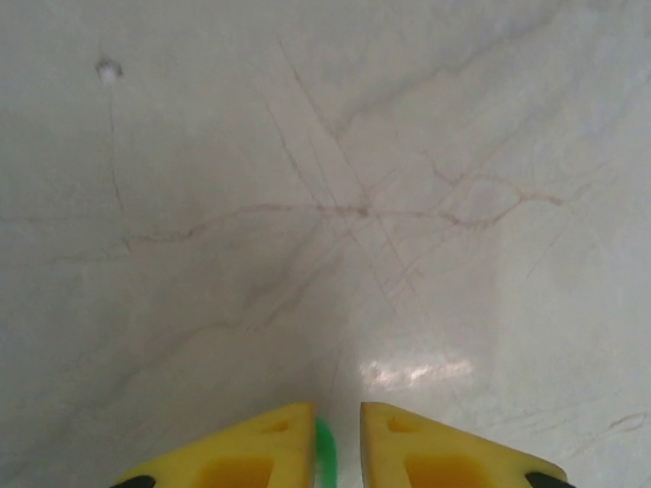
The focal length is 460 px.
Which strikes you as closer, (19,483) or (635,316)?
(19,483)

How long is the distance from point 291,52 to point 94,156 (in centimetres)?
4.1

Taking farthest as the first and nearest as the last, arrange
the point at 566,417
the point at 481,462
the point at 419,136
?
the point at 566,417
the point at 419,136
the point at 481,462

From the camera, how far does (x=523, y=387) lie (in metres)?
0.115

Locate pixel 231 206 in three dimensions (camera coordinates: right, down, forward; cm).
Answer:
(-1.8, -0.7, 9.0)

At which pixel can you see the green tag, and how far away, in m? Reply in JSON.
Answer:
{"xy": [326, 454], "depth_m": 0.100}

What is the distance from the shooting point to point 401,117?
97 mm

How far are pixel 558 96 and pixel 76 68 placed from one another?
0.102 metres

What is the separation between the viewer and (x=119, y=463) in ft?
0.291

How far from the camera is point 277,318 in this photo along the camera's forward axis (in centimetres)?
9.5

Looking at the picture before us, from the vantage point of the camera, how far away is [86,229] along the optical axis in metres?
0.083

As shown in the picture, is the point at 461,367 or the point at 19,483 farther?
the point at 461,367

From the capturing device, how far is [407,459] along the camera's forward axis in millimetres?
69

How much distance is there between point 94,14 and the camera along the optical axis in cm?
8.0

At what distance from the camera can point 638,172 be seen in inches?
4.63

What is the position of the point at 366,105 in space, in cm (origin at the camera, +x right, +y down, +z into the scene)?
(0.8, -2.8, 9.5)

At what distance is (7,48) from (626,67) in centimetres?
13.2

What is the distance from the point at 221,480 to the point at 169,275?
0.037m
